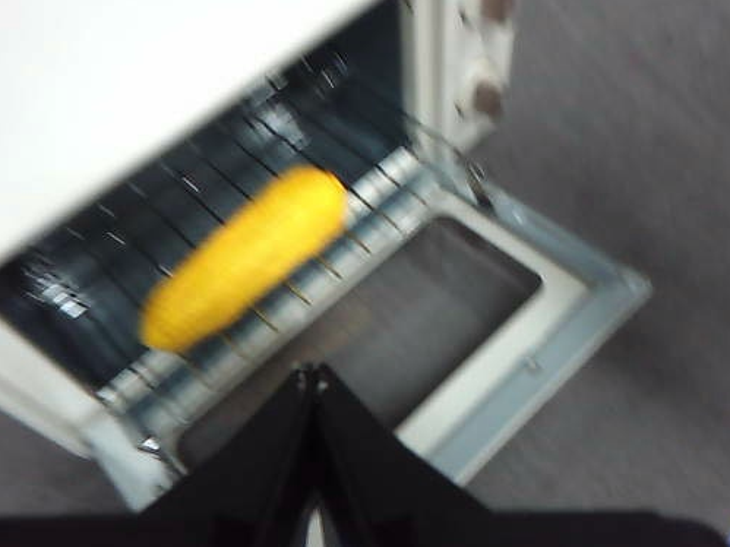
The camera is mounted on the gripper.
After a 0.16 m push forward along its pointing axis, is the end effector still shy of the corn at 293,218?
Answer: Yes.
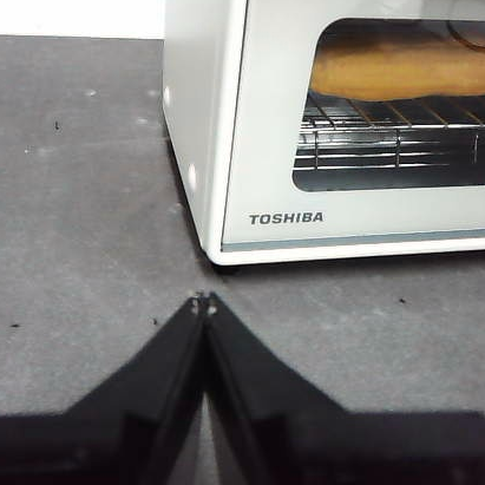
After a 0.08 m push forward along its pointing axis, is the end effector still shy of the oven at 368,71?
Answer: Yes.
